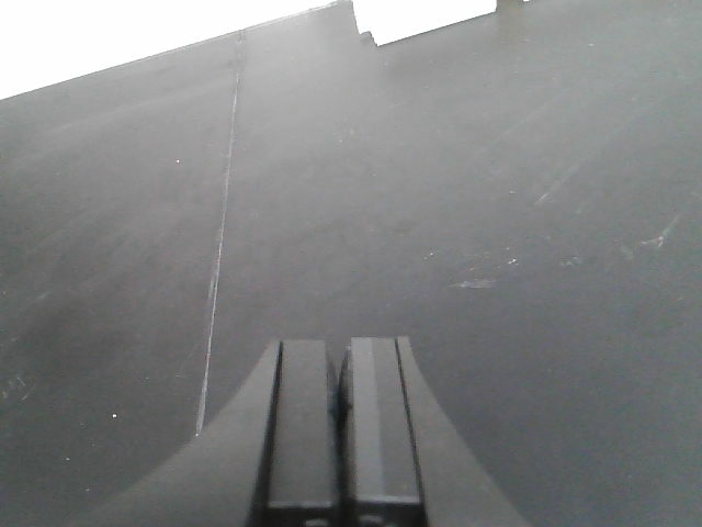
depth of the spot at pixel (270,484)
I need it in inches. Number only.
3.0
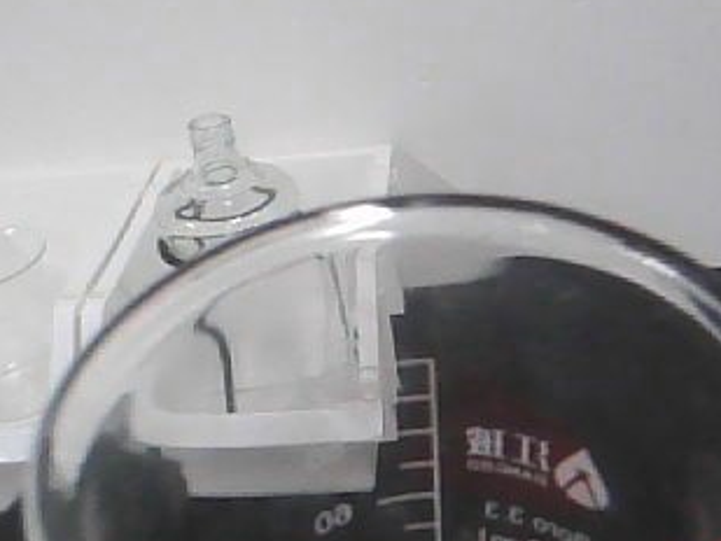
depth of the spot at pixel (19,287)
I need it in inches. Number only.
27.2
